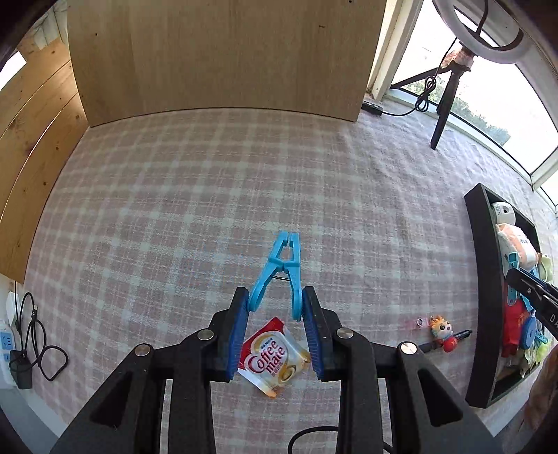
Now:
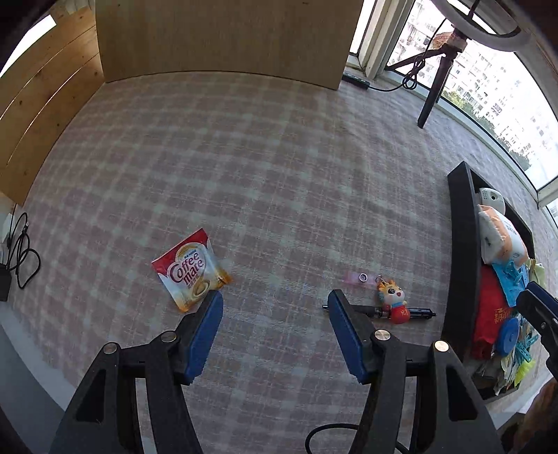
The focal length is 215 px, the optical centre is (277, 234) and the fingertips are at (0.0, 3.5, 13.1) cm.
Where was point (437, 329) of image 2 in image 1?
[473, 343]
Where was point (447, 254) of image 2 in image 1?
[474, 275]
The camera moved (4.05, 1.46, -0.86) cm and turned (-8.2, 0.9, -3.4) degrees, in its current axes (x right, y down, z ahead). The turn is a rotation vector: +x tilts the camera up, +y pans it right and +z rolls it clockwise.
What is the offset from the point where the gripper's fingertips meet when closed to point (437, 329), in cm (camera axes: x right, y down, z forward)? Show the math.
Same point in image 1: (473, 343)
Lens distortion: too large to triangulate
Depth by eye ≈ 18.8 cm
Right of the camera ≈ 19.4 cm
Down from the camera ≈ 11.5 cm
Offset = (right, down, depth) − fingertips = (19.4, 11.5, 18.8) − (0.0, 3.5, 13.1) = (19.4, 8.0, 5.7) cm
Would closing now pinch that exact spot? no
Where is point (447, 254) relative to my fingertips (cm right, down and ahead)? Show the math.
Same point in image 1: (474, 275)
Lens distortion: too large to triangulate
Depth by eye ≈ 22.0 cm
Right of the camera ≈ 22.8 cm
Down from the camera ≈ 2.7 cm
Offset = (right, down, depth) − fingertips = (22.8, 2.7, 22.0) − (0.0, 3.5, 13.1) = (22.8, -0.8, 8.9) cm
Would closing now pinch that exact spot? no
